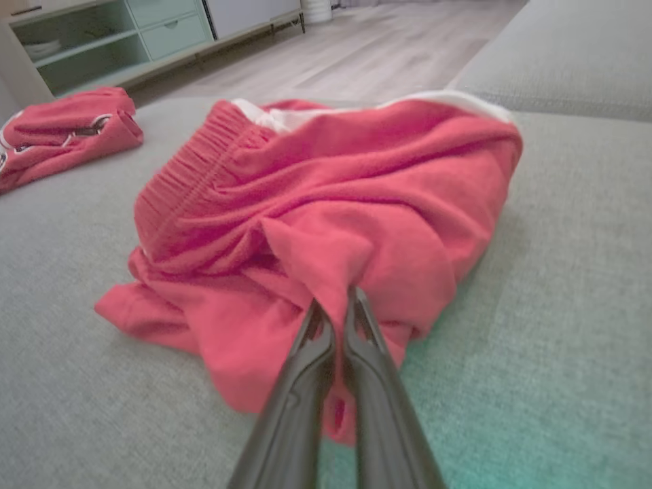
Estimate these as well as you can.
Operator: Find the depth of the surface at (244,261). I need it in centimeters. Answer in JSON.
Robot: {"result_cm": 13.4}
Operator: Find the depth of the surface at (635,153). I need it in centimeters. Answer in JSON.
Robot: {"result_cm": 19.6}
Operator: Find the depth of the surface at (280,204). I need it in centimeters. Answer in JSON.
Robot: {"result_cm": 12.7}
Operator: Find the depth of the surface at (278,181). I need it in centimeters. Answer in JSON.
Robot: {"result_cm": 13.5}
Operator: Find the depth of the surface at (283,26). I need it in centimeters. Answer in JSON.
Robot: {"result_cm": 297.3}
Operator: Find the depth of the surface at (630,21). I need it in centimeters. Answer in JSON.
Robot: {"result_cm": 47.4}
